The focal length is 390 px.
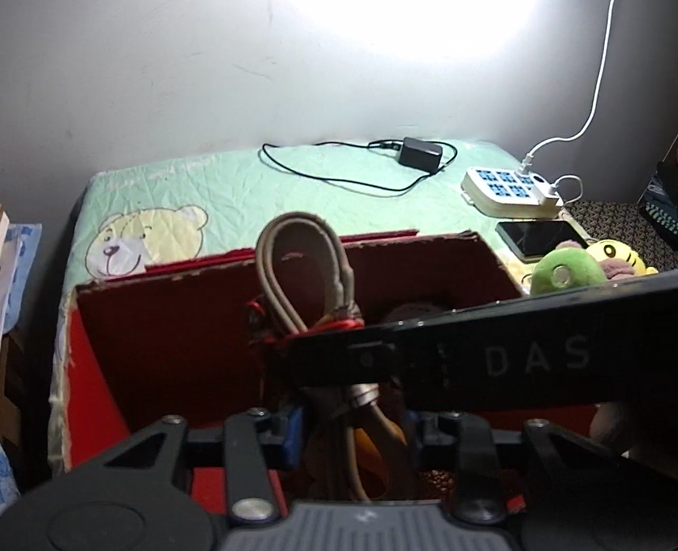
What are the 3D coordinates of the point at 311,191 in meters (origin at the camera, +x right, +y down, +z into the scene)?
(-0.039, -0.116, 0.523)

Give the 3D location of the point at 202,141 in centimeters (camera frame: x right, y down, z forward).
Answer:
(-21.1, -20.6, 54.4)

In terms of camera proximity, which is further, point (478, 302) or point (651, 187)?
point (651, 187)

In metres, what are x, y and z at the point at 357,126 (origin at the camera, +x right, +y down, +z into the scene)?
(0.028, -0.255, 0.628)

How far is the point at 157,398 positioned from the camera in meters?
0.28

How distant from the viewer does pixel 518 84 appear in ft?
2.16

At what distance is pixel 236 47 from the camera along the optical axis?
1.510 feet

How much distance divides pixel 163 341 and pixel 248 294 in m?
0.07

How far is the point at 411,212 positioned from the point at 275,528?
0.50 metres

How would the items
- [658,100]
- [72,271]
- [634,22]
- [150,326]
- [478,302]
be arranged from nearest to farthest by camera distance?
[150,326]
[478,302]
[72,271]
[634,22]
[658,100]

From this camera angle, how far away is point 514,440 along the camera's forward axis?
8.9 cm

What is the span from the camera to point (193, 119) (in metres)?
0.52

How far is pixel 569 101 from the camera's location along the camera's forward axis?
2.373 ft

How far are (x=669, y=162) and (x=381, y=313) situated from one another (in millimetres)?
1459

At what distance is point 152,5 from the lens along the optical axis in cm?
36.8

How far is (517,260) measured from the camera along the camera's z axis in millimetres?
481

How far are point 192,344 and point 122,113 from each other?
1.311ft

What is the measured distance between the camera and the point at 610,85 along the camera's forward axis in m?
0.72

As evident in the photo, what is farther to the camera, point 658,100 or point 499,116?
point 658,100

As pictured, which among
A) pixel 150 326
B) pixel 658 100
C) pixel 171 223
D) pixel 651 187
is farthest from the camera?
pixel 651 187

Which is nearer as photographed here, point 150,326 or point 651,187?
point 150,326

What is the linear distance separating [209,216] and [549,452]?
1.482ft

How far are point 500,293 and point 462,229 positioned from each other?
25.7 cm
